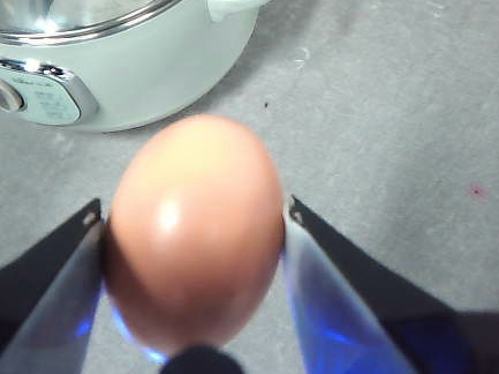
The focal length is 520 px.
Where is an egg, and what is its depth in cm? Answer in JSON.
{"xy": [196, 231], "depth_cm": 10.5}
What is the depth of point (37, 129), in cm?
42.9
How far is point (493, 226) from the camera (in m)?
0.351
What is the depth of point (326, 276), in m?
0.096
